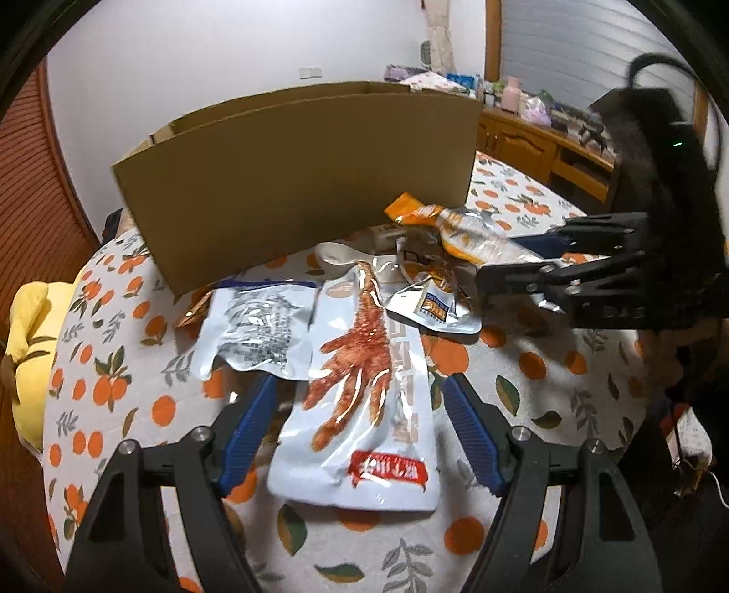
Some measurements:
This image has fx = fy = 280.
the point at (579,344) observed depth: 15.8 centimeters
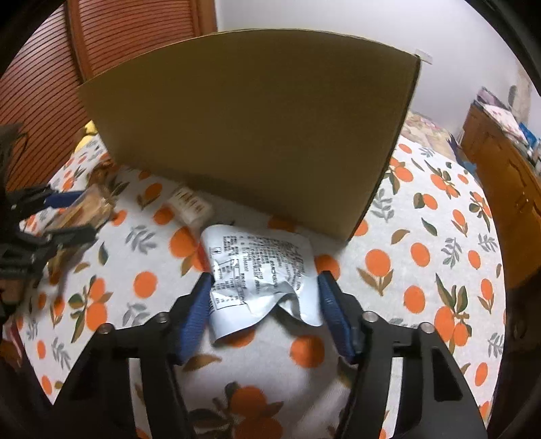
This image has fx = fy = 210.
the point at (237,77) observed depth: 7.5 centimeters
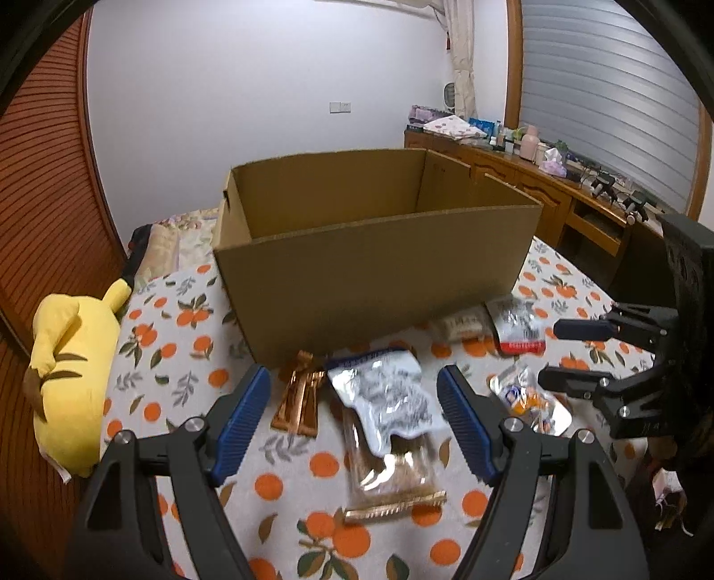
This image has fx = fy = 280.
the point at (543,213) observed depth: 113.5 centimeters
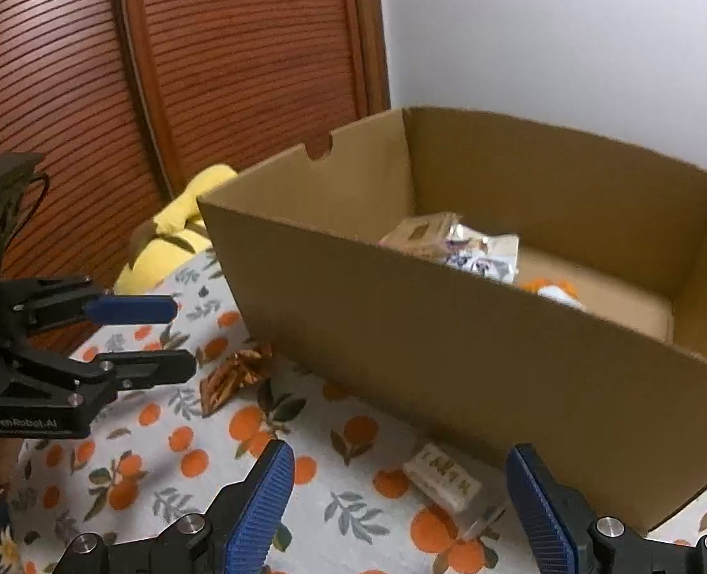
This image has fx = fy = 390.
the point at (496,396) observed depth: 14.9 centimeters
